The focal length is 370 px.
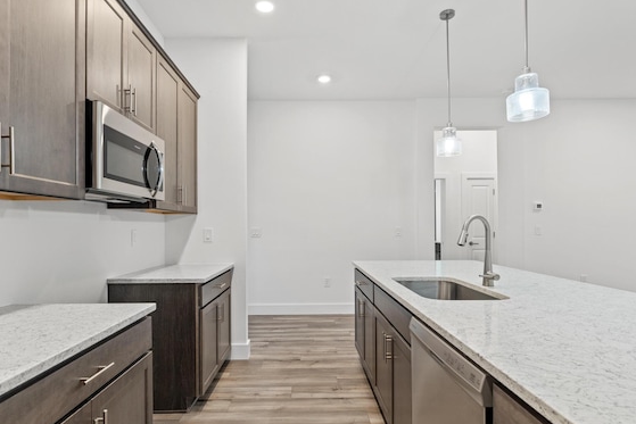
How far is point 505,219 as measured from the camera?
4945mm

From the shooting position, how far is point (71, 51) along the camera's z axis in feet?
4.75

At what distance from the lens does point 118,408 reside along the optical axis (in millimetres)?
1216

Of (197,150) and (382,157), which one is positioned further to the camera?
(382,157)

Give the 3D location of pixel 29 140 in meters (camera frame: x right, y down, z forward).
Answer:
(-0.94, -0.23, 1.19)

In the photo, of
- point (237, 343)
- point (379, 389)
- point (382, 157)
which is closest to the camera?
point (379, 389)

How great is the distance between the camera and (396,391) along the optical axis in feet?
5.83

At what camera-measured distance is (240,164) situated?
3.28 m

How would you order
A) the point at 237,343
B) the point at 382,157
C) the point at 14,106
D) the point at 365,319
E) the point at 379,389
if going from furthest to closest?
the point at 382,157 → the point at 237,343 → the point at 365,319 → the point at 379,389 → the point at 14,106

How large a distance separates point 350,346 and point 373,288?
1442 mm

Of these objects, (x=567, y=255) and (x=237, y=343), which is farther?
(x=567, y=255)

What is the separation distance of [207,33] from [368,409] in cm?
322

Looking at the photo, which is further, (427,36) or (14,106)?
(427,36)

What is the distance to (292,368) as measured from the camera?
299 cm

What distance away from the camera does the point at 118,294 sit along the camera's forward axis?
7.22 feet

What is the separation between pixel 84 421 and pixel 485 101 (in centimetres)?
529

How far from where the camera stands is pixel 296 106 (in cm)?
496

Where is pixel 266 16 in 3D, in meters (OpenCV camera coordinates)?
(-0.41, -1.55, 2.98)

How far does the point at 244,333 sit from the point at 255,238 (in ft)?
6.05

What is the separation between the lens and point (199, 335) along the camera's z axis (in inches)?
88.7

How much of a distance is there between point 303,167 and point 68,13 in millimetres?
3592

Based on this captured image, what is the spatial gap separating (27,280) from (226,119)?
2.10m

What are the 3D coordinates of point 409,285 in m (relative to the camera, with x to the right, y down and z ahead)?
(0.55, 0.45, 2.23)
